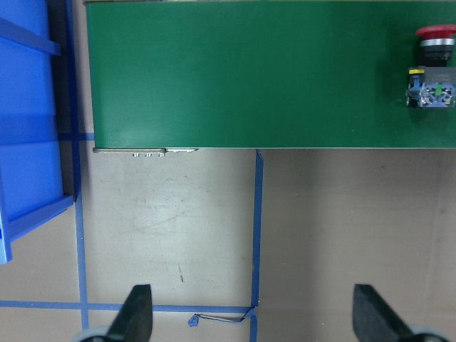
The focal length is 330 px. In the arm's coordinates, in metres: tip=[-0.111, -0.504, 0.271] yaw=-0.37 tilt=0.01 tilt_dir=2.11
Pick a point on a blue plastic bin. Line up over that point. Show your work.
Blue plastic bin: at (32, 199)
Spot straight below the gripper: (241, 192)
Error right in the image ≈ -0.233 m
Error up in the image ≈ 0.012 m (measured parallel to the ground, though from here the point appears below the landing spot)
Image right, in the arm's axes = (cos(yaw), sin(yaw)) = (cos(-0.37), sin(-0.37)) = (0.932, -0.362)
Image up, in the arm's axes = (-sin(yaw), cos(yaw)) = (0.362, 0.932)
Move = error right × image right + error up × image up = -0.233 × (0.932, -0.362) + 0.012 × (0.362, 0.932) = (-0.213, 0.096) m
Goal = tip + move = (-0.111, -0.504) + (-0.213, 0.096) = (-0.324, -0.408) m
Length of the move = √((-0.213)² + 0.096²) = 0.234 m
Lined up to begin with (within 0.02 m)? 0.234 ≥ 0.02, so no
